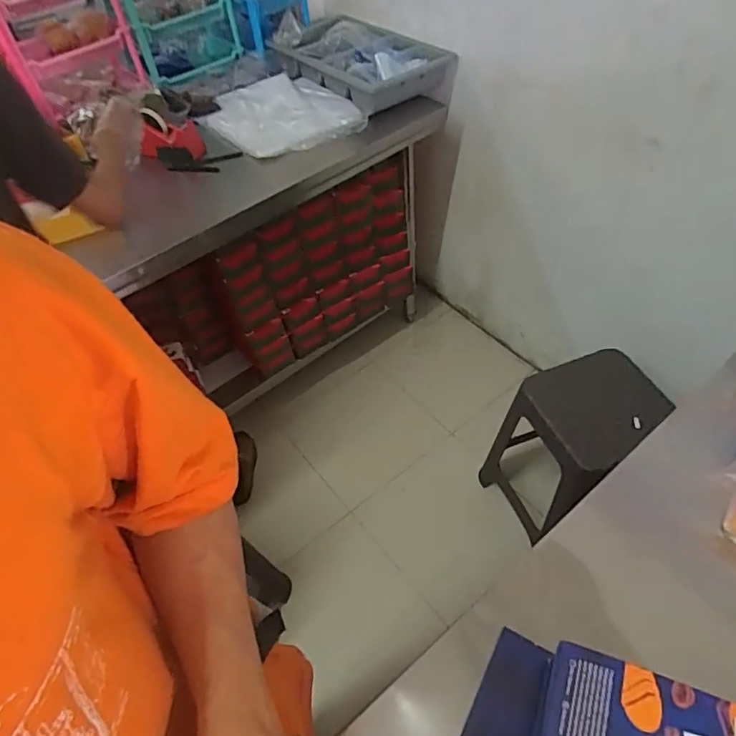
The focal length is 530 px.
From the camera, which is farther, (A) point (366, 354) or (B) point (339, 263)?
(A) point (366, 354)

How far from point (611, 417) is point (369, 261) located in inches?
32.71

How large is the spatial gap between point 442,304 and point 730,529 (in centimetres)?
138.6

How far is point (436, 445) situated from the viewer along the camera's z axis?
1.630 m

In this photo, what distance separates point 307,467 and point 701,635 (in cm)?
107.1

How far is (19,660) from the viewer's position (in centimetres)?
20.4

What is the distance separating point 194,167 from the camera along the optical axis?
127.5 cm

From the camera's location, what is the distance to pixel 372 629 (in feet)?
4.496

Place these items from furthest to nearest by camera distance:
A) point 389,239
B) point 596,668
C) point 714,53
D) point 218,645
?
point 389,239, point 714,53, point 596,668, point 218,645

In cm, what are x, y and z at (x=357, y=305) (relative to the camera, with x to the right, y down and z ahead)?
(-3.2, -19.2, 162.5)

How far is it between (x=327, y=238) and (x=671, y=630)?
1.287 metres

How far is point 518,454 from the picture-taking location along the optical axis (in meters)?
1.547

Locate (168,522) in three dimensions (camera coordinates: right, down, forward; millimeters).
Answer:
(-137, 106, 365)

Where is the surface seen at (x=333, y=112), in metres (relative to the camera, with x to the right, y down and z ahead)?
(-0.085, -0.641, 1.333)

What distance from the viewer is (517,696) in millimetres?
515

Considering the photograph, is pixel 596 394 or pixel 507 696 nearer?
pixel 507 696

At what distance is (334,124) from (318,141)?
0.206 ft

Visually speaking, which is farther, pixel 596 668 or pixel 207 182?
pixel 207 182

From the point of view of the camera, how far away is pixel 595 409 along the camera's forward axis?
3.895 ft

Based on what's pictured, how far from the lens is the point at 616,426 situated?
3.764 ft

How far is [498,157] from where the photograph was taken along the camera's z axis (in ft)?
4.755

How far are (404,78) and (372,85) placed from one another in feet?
0.406

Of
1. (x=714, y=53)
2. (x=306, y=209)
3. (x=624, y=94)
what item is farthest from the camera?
(x=306, y=209)
